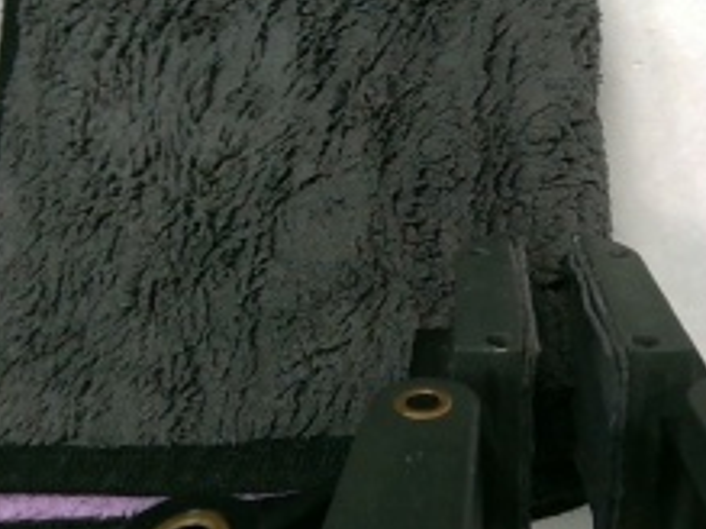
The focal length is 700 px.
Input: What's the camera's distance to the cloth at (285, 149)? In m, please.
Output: around 0.16 m
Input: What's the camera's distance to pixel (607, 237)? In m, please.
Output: around 0.12 m
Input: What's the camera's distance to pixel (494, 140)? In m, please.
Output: around 0.14 m
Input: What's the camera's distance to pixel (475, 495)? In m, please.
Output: around 0.06 m
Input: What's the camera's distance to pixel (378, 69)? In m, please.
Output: around 0.16 m
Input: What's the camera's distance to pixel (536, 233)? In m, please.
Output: around 0.12 m
